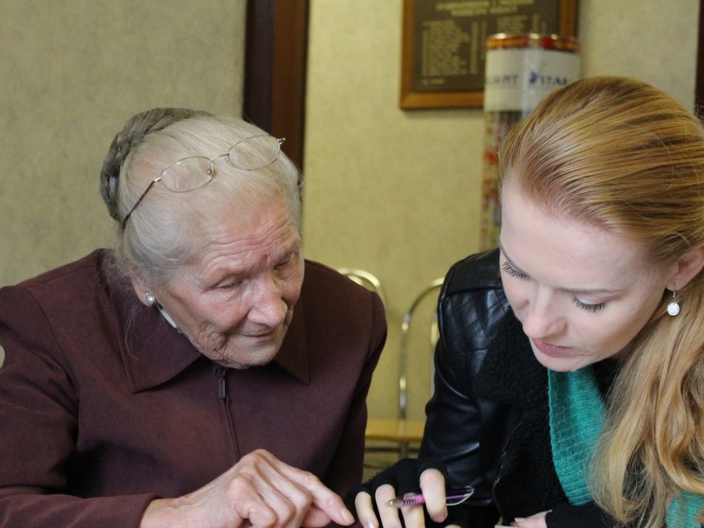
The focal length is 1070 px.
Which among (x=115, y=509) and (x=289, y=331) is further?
(x=289, y=331)

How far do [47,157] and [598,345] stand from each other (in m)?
1.70

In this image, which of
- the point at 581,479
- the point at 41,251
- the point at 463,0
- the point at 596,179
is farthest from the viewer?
the point at 463,0

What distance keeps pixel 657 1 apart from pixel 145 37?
2.38 m

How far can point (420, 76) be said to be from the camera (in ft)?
17.1

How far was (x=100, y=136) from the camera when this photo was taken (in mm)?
2961

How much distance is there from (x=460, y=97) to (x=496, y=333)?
3.18 meters

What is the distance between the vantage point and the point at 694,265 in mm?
1761

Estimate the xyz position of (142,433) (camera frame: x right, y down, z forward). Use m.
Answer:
(-0.38, 0.30, 1.92)

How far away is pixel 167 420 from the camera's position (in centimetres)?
195

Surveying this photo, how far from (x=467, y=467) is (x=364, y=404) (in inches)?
10.7

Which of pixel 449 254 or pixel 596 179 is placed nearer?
pixel 596 179

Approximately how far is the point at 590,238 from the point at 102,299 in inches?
37.5

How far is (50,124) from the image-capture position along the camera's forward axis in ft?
9.28

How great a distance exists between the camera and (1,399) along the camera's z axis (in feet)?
6.17

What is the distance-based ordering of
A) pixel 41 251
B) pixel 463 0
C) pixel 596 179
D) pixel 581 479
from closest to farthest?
pixel 596 179 < pixel 581 479 < pixel 41 251 < pixel 463 0

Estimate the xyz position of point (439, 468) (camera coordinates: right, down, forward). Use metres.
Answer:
(0.15, 0.35, 1.84)

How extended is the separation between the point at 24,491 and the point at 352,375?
2.16ft

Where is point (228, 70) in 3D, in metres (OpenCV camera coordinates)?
(-0.37, -0.59, 3.24)

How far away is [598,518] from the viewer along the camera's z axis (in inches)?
69.9

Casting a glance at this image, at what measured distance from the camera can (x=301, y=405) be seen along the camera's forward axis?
2.06 meters

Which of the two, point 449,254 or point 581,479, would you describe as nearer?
point 581,479

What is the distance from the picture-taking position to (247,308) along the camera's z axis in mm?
1883
